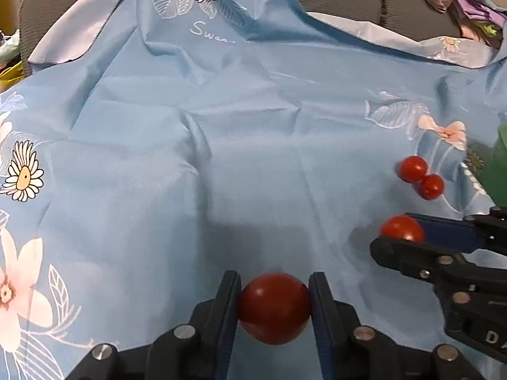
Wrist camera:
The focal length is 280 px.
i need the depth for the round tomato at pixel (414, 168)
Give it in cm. The estimated depth of the round tomato at pixel (414, 168) from the camera is 25.5 centimetres.
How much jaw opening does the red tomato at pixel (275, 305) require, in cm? In reality, the red tomato at pixel (275, 305) is 2.9 centimetres wide.
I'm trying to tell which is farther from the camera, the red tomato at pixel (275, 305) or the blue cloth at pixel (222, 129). Out of the red tomato at pixel (275, 305) and the blue cloth at pixel (222, 129), the one further from the camera is the blue cloth.
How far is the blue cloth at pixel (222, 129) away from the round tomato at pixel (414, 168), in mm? The direct distance between the blue cloth at pixel (222, 129) and the round tomato at pixel (414, 168) works out to 190 millimetres.
